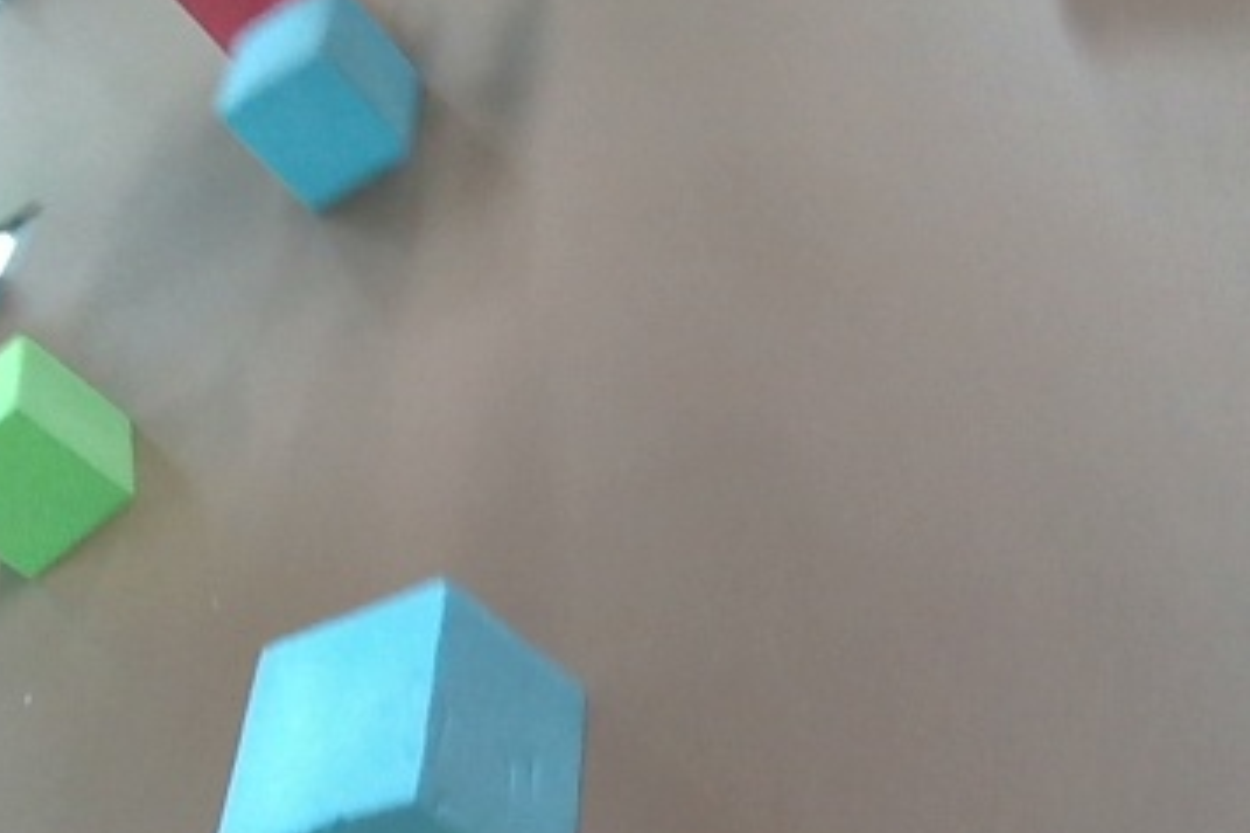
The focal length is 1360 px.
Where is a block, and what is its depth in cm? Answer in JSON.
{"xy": [407, 764], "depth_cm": 28.8}
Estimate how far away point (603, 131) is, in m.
0.522
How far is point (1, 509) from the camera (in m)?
0.546
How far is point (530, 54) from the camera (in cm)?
59.4
